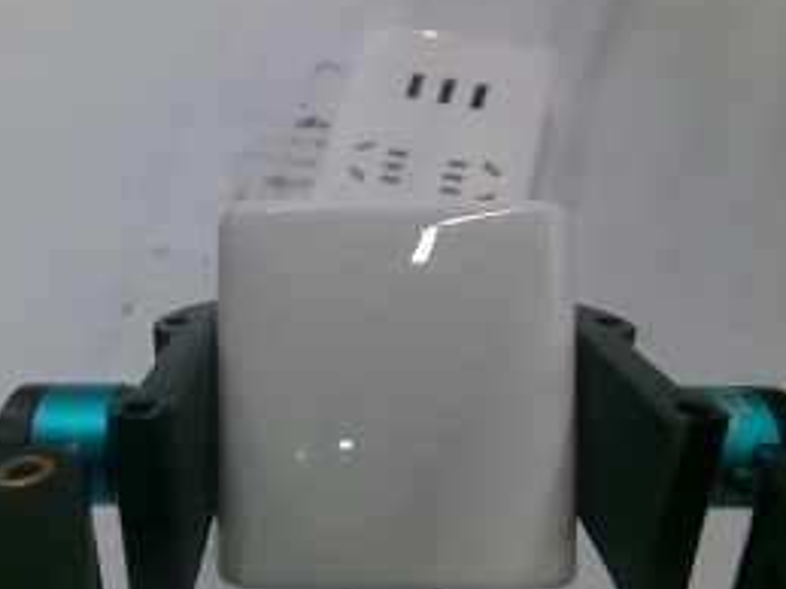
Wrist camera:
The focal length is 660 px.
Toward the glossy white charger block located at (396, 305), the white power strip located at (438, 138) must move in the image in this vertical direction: down.
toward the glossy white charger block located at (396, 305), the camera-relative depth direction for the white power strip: closer
